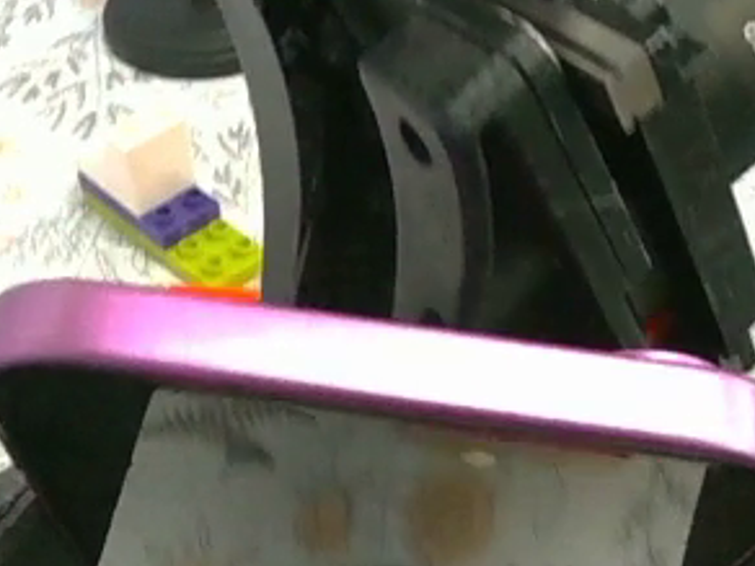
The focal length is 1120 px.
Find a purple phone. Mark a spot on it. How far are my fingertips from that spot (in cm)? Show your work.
Where the fingertips would meet: at (397, 470), depth ~ 14.9 cm
Purple phone: at (386, 383), depth ~ 8.5 cm
Forward = object depth - fingertip depth = 8.5 - 14.9 = -6.4 cm
Right of the fingertips ~ 0.0 cm
Down from the fingertips ~ -1.5 cm
Straight-line distance = sqrt(forward**2 + right**2 + down**2) = sqrt((-6.4)**2 + 0.0**2 + (-1.5)**2) = 6.6 cm
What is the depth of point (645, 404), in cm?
8.6
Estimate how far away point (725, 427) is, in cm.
8.6
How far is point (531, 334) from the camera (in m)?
0.168
